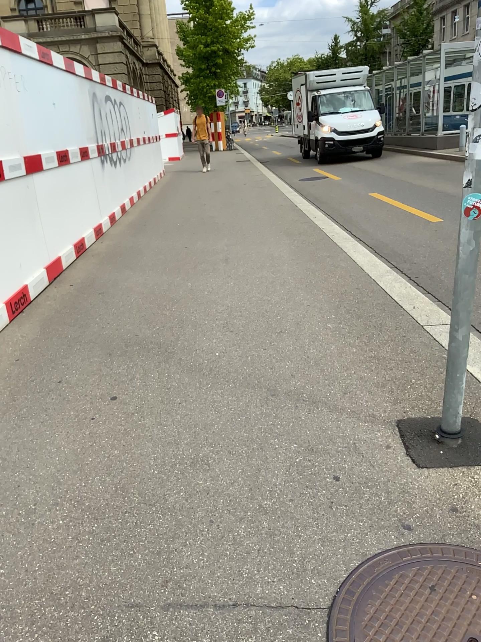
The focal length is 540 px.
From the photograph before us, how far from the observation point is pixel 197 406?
8.73 ft

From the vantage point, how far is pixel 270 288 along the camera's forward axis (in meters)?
4.47

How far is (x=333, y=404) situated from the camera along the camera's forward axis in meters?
2.63

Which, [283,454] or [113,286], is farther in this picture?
[113,286]

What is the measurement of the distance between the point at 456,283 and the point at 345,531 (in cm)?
99

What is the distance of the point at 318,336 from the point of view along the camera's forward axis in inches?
136

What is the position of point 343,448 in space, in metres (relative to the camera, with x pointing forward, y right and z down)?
(2.28, 0.43, 0.55)

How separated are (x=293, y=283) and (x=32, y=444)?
2.71 metres

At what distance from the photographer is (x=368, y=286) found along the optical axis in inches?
176

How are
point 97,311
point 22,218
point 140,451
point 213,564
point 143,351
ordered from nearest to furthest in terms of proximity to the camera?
1. point 213,564
2. point 140,451
3. point 143,351
4. point 97,311
5. point 22,218

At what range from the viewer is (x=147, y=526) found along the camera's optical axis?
6.19ft

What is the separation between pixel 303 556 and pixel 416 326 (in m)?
2.21

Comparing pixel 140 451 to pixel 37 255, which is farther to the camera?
pixel 37 255

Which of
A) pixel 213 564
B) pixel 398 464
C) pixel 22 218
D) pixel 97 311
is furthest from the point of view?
pixel 22 218

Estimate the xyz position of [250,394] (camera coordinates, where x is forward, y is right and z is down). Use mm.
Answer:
(2762, 47, 384)

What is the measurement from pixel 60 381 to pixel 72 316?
114 cm

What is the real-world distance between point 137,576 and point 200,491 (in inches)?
17.1

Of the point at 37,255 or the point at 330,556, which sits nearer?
the point at 330,556

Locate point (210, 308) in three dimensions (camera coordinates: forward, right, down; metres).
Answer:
(4.05, -0.23, -0.08)

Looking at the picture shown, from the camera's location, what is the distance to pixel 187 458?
225 centimetres

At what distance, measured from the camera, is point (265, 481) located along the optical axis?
2098mm

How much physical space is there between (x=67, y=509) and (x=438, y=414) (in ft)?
5.51

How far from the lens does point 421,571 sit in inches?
65.6
